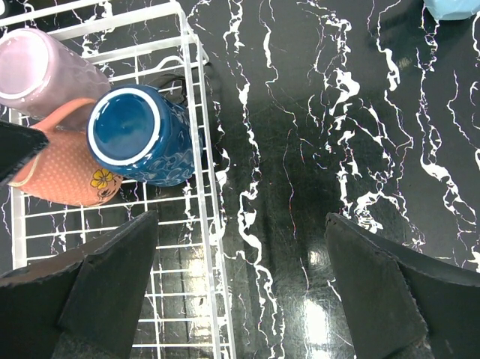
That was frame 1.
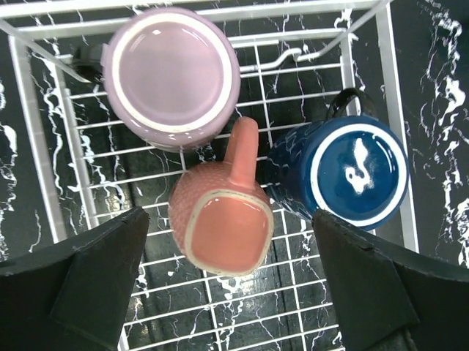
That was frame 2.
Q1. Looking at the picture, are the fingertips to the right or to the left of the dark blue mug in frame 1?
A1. right

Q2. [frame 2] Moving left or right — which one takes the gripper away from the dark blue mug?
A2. left

